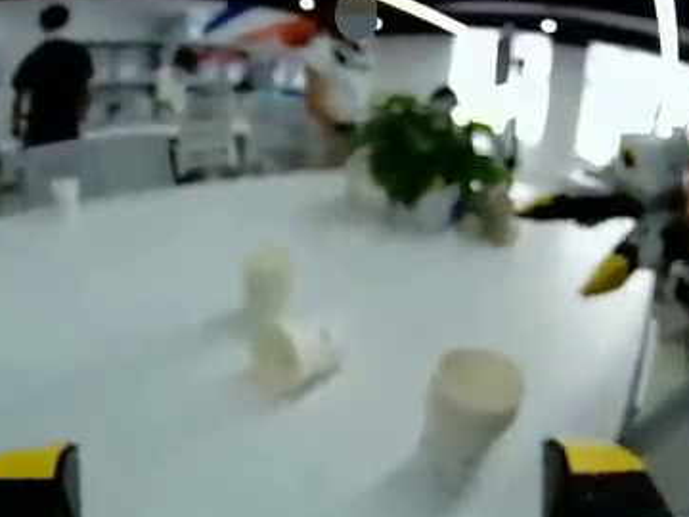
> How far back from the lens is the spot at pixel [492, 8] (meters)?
5.042 m
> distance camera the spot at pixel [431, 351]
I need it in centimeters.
51.7 cm
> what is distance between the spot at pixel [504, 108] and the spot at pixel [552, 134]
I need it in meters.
0.902 m
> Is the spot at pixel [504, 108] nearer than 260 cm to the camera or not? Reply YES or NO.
NO
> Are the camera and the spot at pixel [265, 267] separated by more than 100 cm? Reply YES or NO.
NO
